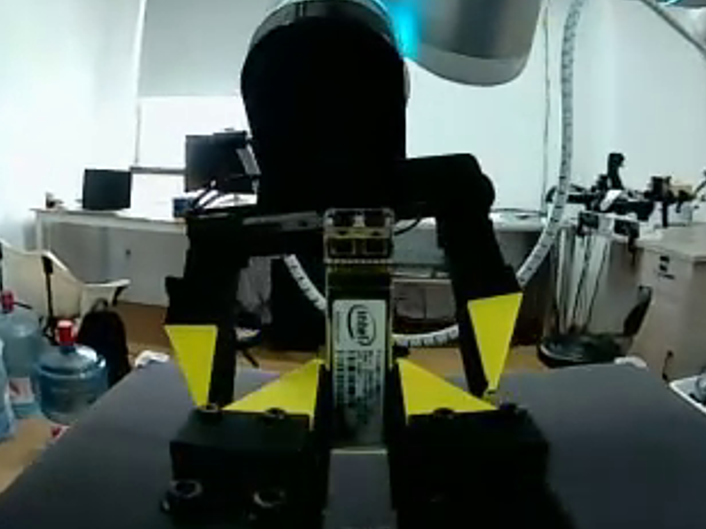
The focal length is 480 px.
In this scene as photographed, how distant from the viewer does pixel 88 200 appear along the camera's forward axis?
7.791 ft

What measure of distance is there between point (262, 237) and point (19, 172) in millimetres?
2644

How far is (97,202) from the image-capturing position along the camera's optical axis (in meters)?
2.40

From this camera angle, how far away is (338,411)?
11.3 cm

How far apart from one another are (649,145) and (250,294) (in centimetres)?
273.8

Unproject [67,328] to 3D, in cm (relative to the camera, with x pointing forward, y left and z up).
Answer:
(136.0, 91.4, -24.2)

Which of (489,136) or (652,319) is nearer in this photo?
(652,319)

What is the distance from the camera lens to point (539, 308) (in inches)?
111.43

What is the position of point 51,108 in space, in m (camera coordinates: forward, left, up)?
(2.336, 1.793, 0.843)

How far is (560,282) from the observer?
2.58m

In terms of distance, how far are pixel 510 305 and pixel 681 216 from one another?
3016 mm

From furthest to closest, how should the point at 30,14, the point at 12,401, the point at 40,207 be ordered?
the point at 40,207 > the point at 30,14 > the point at 12,401

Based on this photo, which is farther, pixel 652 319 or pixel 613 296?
pixel 613 296

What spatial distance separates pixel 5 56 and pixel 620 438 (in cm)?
277.4

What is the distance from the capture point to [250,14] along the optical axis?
269.7cm

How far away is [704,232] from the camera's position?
6.830ft

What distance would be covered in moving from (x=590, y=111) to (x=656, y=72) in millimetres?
611

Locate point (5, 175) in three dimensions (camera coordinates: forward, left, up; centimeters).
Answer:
(201.3, 181.6, 38.2)

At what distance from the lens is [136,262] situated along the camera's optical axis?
302.5cm

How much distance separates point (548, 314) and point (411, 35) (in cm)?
264.5

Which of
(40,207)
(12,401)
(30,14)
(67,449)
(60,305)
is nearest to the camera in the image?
(67,449)

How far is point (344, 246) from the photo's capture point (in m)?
0.11

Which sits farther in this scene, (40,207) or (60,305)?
(40,207)
